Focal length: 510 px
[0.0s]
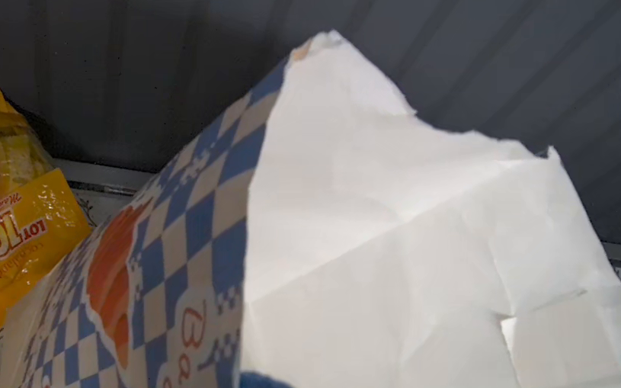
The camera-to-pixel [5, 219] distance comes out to 37cm.
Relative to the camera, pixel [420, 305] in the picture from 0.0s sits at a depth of 26cm.
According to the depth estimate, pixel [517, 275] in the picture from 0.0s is 27cm from the camera.
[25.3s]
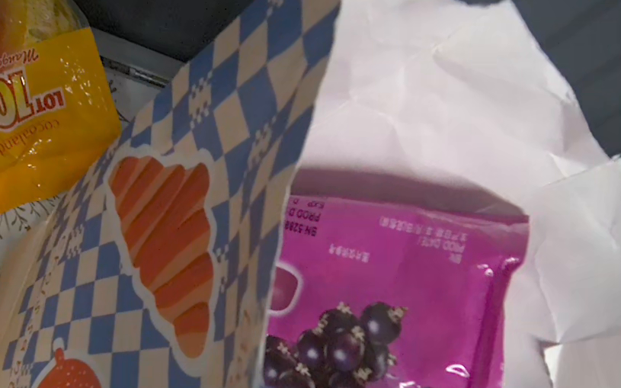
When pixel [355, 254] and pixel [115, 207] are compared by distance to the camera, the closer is pixel [115, 207].
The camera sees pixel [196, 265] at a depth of 11cm.
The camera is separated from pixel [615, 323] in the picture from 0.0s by 28cm.
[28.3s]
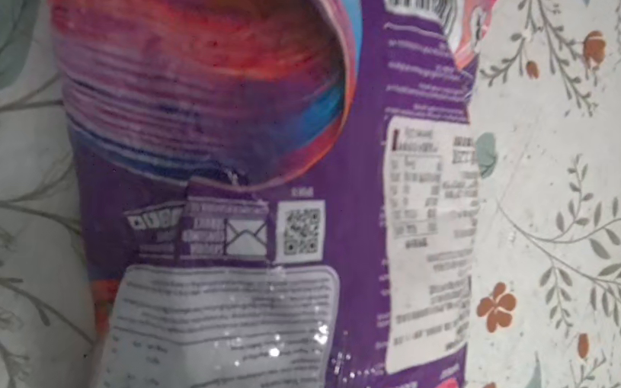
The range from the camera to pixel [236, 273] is 10cm.
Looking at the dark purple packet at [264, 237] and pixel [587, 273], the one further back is pixel [587, 273].
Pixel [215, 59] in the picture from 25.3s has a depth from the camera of 12cm.
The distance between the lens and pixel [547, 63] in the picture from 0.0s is 47cm.
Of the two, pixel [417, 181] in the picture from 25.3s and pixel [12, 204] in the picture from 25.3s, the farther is pixel [12, 204] in the picture from 25.3s.
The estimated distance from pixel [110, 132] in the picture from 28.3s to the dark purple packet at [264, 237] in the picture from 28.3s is 4cm.
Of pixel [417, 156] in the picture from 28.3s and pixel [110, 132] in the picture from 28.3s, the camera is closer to pixel [110, 132] in the picture from 28.3s.
